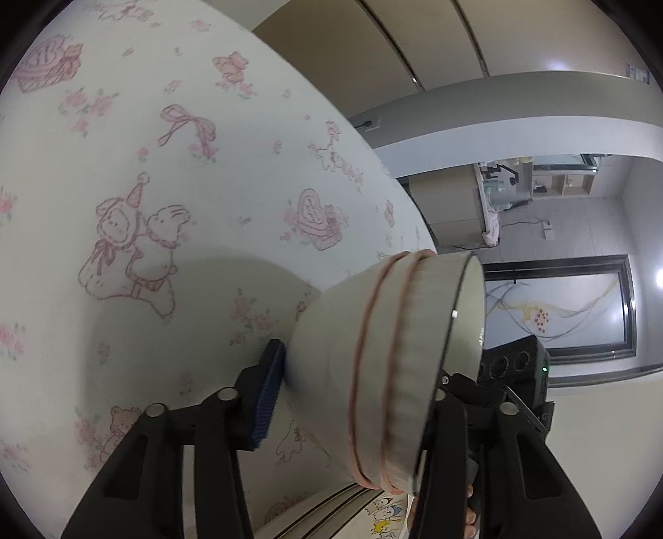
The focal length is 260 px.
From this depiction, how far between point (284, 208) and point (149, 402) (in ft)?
0.391

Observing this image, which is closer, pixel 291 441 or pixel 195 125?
pixel 195 125

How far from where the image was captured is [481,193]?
1.149 m

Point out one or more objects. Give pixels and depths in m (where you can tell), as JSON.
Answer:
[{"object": "plate", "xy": [332, 506]}, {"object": "bowl", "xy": [385, 365], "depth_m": 0.073}]

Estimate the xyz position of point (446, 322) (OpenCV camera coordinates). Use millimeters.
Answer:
(36, 13, 73)

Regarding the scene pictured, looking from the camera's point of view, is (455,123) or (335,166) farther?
(455,123)

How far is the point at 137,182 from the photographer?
0.073 m

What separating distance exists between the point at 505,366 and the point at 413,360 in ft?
0.564

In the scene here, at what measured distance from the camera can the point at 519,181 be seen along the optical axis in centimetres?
140.9

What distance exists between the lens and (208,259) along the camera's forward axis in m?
0.101

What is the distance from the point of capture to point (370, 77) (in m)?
0.643

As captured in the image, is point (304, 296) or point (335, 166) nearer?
point (304, 296)

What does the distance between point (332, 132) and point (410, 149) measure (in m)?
1.029

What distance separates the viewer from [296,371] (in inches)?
4.04

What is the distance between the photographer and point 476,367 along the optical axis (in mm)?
139

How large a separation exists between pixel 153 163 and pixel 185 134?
0.022 m

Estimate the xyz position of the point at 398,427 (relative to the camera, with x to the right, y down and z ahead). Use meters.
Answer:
(0.021, 0.046, 0.068)

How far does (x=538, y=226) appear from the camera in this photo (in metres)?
1.500
